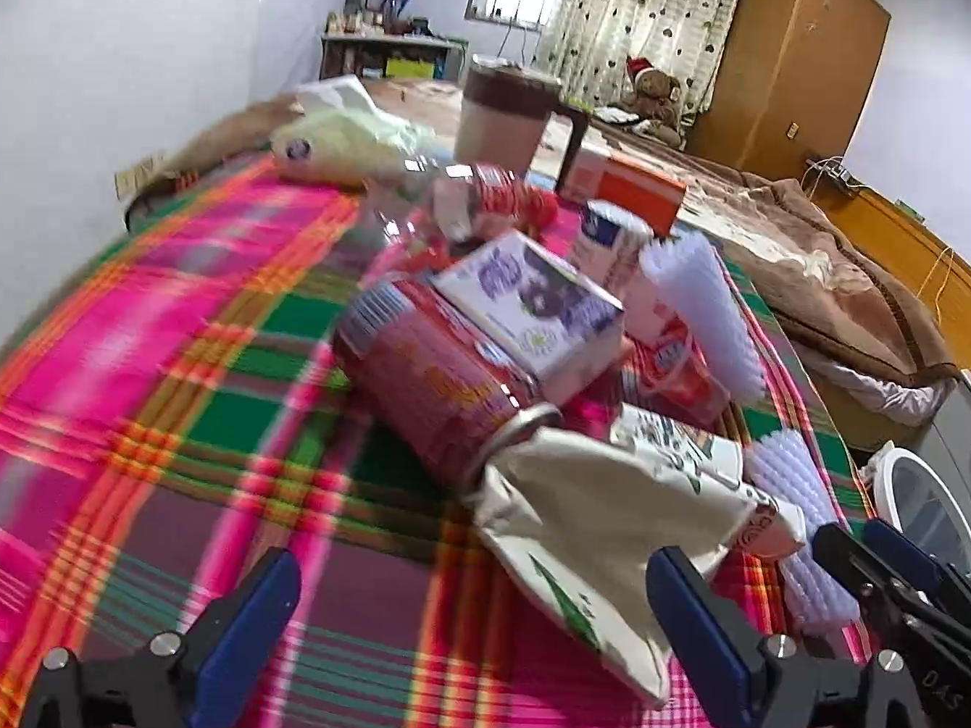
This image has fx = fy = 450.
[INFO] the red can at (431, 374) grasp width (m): 0.046
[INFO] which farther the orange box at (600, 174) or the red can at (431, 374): orange box
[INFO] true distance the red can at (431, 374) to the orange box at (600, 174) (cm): 37.1
